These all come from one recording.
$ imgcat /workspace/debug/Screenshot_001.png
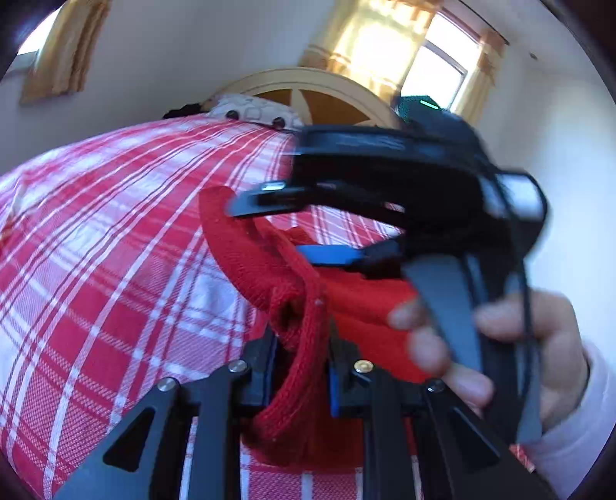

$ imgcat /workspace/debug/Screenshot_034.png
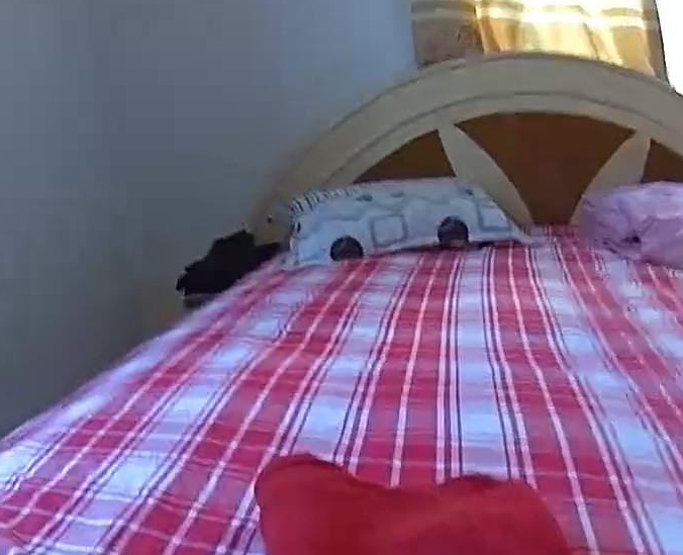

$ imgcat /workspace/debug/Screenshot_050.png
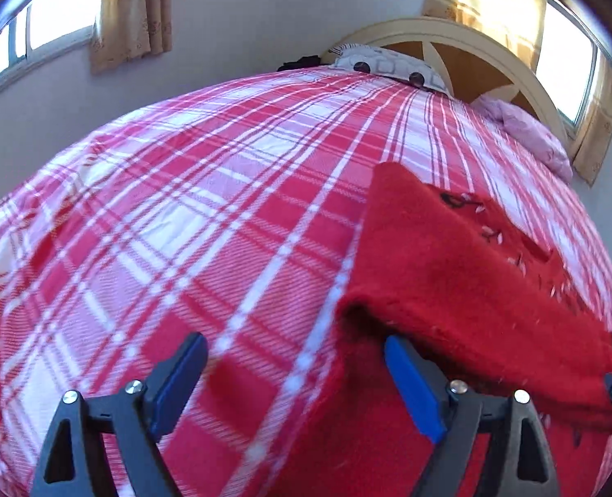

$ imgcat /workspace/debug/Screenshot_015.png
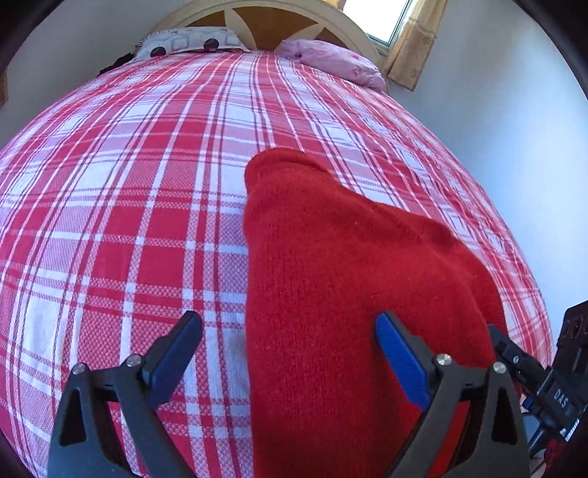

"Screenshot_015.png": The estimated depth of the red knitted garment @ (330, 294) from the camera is 4.6 in.
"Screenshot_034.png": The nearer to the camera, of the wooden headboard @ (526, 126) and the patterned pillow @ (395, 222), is the patterned pillow.
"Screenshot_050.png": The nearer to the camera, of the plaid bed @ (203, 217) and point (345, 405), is point (345, 405).
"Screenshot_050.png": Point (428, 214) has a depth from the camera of 6.2 in.
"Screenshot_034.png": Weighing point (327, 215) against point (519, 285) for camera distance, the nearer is point (519, 285).
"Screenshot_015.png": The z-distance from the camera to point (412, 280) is 5.3 in.
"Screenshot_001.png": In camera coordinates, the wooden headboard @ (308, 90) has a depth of 54.9 in.
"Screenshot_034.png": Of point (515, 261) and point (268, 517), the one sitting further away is point (515, 261).
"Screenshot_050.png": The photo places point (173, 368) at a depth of 2.9 in.
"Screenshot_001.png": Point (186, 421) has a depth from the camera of 2.4 in.
